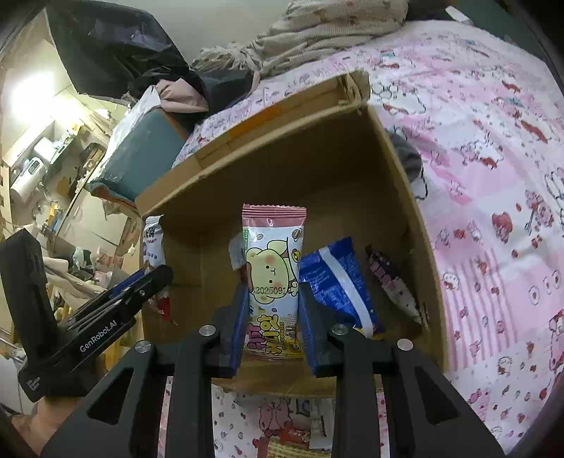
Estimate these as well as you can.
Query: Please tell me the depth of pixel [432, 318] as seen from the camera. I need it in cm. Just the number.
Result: 9.9
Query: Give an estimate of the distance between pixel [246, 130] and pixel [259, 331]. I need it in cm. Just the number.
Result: 31.2
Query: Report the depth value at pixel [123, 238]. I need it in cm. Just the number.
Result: 222.1
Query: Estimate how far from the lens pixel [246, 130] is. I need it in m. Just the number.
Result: 0.327
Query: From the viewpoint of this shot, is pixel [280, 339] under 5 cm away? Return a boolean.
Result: False
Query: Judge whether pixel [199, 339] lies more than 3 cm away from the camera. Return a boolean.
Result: True
